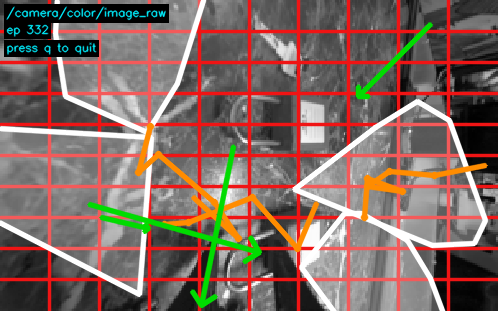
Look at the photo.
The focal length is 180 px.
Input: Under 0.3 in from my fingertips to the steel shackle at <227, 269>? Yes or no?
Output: No
